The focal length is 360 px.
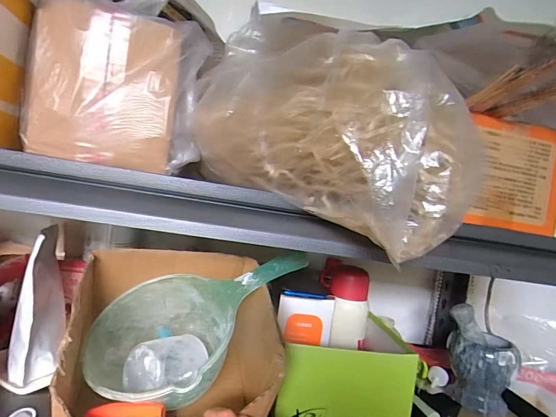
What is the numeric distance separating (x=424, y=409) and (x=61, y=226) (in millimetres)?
608

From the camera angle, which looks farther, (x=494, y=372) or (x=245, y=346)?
(x=494, y=372)

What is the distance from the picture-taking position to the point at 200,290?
447 mm

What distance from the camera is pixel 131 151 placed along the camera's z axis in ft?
1.464

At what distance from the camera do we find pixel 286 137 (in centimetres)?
33.9

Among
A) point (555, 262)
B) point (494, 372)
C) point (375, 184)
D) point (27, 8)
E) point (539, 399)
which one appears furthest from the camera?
point (539, 399)

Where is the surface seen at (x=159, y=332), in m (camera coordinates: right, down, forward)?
(-0.156, 0.163, 0.477)

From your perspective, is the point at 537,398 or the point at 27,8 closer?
the point at 27,8

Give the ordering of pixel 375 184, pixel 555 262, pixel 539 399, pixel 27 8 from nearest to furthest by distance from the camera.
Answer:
pixel 375 184 → pixel 555 262 → pixel 27 8 → pixel 539 399

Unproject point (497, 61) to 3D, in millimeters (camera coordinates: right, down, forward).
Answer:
(289, -194, 477)

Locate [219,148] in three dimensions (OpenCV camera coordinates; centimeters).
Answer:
(-6.7, -6.9, 41.3)

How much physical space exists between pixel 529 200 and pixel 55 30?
0.632 metres

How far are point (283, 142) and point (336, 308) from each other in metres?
0.356

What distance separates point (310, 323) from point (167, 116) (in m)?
0.371

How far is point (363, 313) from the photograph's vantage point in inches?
24.07

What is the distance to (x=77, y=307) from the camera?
13.62 inches

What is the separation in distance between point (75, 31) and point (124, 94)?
0.091 meters

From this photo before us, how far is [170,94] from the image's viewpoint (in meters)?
0.438

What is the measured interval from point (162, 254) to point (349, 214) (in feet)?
0.806

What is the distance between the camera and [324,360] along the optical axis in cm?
45.5

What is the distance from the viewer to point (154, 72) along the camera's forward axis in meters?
0.437

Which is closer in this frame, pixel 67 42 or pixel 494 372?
pixel 67 42

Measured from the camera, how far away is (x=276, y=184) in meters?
0.364
